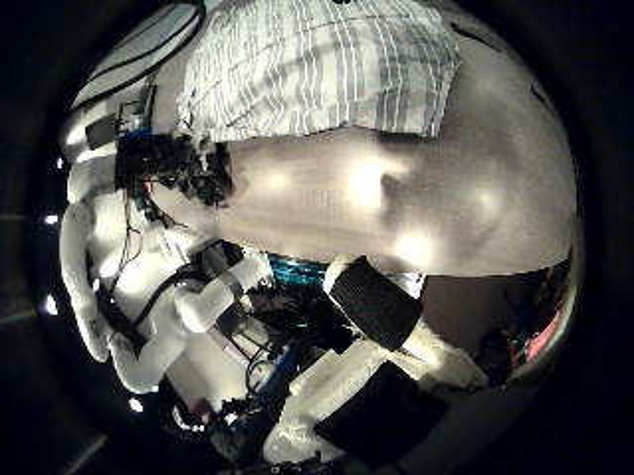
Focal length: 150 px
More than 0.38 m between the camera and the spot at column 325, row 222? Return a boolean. false
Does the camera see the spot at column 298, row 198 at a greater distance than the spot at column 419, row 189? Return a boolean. true
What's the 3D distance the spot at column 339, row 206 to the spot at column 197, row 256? Somewhere around 1.766 m.
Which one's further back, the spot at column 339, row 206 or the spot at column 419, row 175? The spot at column 339, row 206 is farther.
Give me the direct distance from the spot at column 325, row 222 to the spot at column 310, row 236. approx 0.046 m
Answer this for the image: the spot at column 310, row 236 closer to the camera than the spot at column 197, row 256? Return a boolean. true
